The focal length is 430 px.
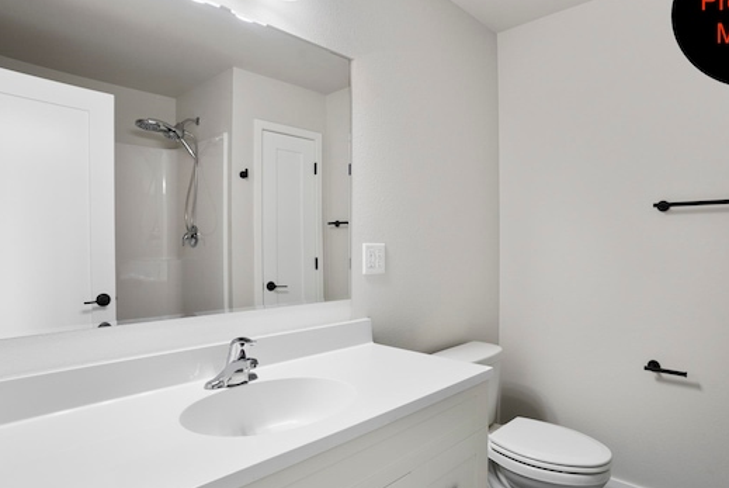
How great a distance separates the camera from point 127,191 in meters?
1.10

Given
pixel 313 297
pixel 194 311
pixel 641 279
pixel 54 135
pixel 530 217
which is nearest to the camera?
pixel 54 135

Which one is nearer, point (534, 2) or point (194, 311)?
point (194, 311)

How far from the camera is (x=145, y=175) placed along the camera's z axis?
3.68ft

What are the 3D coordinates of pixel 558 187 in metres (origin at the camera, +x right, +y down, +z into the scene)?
(0.95, -0.28, 2.05)

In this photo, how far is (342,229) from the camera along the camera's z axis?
5.08 feet

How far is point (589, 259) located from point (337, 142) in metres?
1.29

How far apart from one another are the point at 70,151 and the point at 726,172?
2151mm

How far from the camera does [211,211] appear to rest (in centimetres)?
124

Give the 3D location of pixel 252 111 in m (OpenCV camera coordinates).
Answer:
(-0.34, -0.41, 1.35)

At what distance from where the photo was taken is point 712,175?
1.62 m

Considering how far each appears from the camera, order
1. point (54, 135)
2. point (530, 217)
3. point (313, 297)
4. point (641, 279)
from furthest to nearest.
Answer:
point (530, 217) > point (641, 279) > point (313, 297) > point (54, 135)

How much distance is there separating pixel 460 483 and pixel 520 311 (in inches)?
49.5

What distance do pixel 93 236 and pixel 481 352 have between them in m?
1.46

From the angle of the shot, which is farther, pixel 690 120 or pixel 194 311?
pixel 690 120

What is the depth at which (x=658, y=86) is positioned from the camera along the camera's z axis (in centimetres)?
173

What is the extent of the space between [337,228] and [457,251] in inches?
27.7

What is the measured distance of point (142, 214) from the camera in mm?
1119

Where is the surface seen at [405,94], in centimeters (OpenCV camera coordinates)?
(17, -61, 174)

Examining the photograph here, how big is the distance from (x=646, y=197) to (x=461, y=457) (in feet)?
4.58

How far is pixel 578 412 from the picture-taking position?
1999 mm

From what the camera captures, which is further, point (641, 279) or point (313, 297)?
point (641, 279)

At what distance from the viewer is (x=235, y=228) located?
1.29 meters
